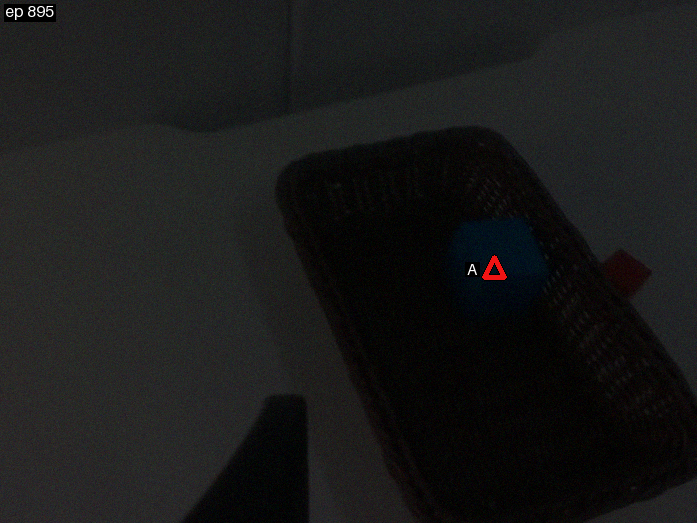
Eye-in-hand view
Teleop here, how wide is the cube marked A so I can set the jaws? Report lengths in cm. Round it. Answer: 8 cm
